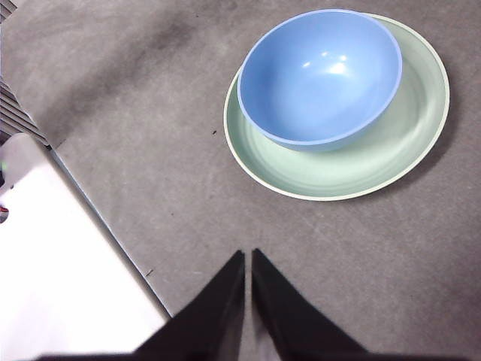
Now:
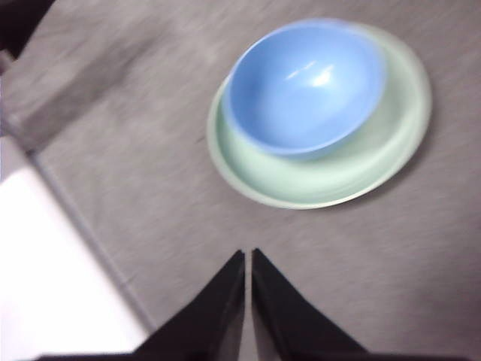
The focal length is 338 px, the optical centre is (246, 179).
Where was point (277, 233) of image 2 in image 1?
[296, 226]
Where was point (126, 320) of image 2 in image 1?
[146, 314]
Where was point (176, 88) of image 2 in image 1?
[189, 81]
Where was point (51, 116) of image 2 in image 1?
[65, 111]
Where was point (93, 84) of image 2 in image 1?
[106, 79]
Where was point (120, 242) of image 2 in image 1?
[137, 236]
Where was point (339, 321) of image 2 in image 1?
[361, 314]
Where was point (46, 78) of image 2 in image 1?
[59, 74]
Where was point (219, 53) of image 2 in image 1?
[231, 44]
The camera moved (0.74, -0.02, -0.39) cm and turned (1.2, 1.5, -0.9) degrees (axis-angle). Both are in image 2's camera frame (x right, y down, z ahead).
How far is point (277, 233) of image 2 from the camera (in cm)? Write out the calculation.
Match in image 1: (296, 226)
Lens distortion: small
Corrected for the turn = (296, 226) rotated by (-1.2, -1.5, 0.9) degrees = (286, 234)
Shift in x = 286 - 277 = 9 px, too small to triangulate
Depth ~ 31.1 cm
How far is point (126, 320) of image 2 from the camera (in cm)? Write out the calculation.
Match in image 1: (146, 314)
Lens distortion: small
Corrected for the turn = (146, 314) rotated by (-1.2, -1.5, 0.9) degrees = (133, 322)
Shift in x = 133 - 126 = 7 px, too small to triangulate
Depth ~ 31.1 cm
